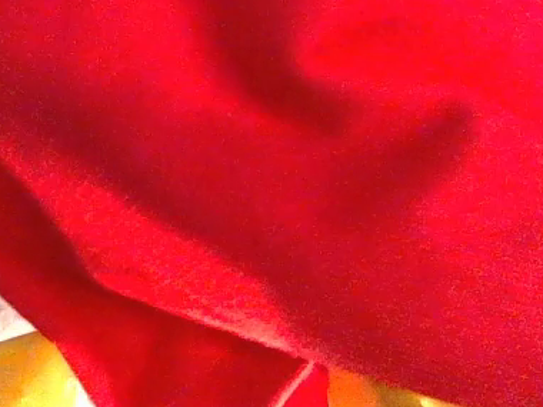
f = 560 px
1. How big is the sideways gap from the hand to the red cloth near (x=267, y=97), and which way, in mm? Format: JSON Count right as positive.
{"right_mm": 11}
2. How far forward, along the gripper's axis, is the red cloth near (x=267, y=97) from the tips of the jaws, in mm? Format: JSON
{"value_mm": 23}
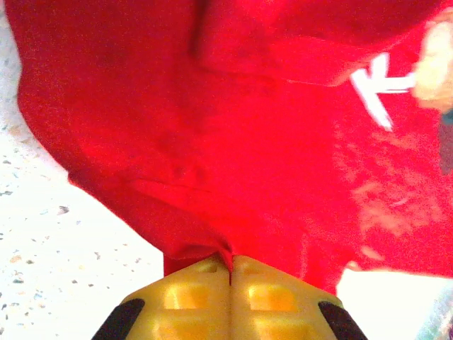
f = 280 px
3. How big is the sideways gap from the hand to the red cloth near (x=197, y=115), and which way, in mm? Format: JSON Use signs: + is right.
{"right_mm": -16}
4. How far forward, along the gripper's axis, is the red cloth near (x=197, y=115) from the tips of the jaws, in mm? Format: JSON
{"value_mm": 60}
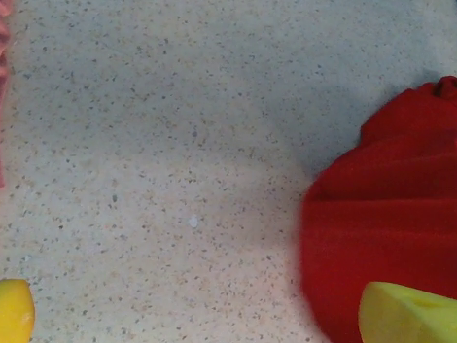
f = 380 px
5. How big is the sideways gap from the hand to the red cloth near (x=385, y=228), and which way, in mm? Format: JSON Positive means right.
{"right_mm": 133}
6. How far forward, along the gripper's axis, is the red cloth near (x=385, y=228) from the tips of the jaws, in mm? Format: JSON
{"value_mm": 148}
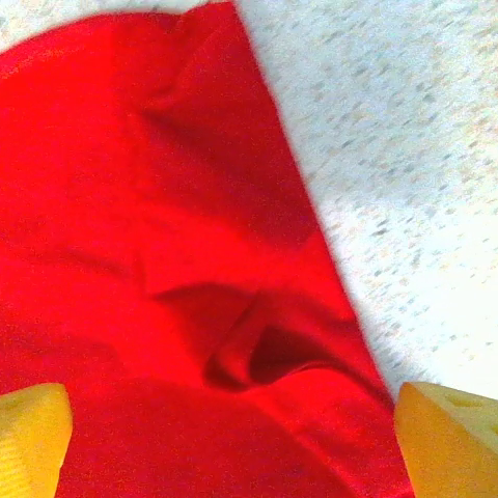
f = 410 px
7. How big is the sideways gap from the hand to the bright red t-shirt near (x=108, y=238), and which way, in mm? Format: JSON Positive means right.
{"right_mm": -55}
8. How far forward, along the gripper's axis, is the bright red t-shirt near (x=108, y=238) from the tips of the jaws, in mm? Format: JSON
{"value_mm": 98}
